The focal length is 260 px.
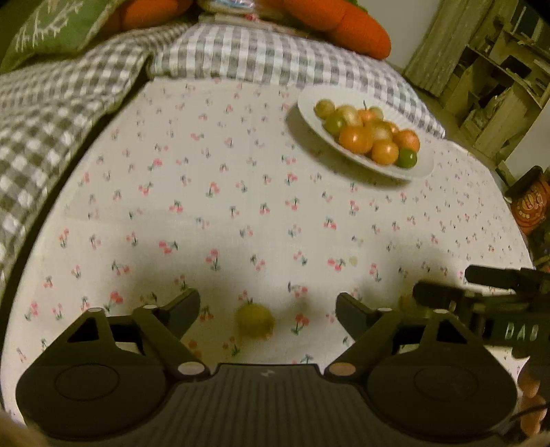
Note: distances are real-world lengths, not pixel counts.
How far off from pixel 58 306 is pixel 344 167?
343 mm

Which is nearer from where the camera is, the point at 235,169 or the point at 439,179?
the point at 235,169

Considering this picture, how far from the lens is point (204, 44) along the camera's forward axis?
33.2 centimetres

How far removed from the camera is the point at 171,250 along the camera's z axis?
20.7 cm

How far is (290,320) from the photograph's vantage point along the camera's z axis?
19.5 centimetres

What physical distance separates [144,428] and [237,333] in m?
0.149

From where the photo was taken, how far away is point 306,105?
0.988 ft

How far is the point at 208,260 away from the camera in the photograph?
8.22 inches

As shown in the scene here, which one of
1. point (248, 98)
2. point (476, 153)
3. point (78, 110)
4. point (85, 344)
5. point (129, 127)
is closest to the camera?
point (85, 344)

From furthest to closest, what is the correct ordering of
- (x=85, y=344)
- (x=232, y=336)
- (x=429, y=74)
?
(x=429, y=74) → (x=232, y=336) → (x=85, y=344)

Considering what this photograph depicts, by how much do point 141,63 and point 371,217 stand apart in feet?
1.280

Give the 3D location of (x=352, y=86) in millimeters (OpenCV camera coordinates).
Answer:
(155, -271, 390)

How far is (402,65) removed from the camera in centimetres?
175.1

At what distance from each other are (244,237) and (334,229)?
9.1cm

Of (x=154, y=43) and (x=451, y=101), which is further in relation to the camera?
(x=451, y=101)

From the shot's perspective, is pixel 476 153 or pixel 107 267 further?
pixel 476 153

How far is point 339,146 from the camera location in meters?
0.254

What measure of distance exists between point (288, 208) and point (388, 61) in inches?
96.36

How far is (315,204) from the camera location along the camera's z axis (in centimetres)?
26.2

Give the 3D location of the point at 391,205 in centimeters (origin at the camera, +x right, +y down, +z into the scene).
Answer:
(15.1, -3.7, 28.5)

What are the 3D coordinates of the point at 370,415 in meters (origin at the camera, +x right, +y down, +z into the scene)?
(0.022, 0.039, 0.042)

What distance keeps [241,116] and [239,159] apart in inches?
3.60

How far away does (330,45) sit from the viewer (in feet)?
1.413
